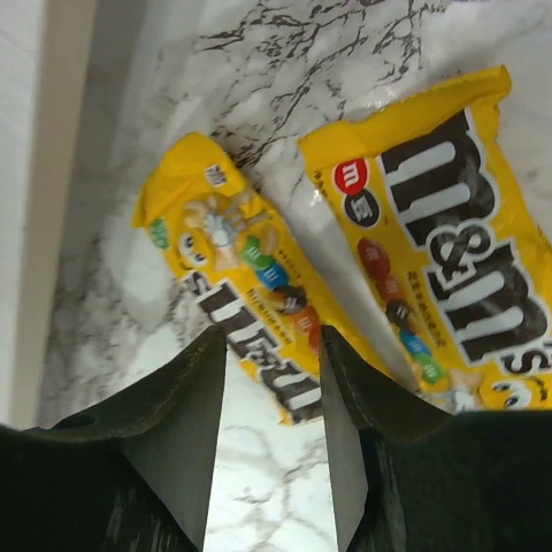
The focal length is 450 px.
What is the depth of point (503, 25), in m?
0.12
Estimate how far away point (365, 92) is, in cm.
14.0
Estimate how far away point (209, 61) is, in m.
0.16
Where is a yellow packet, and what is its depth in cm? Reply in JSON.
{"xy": [466, 276], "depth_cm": 12.7}
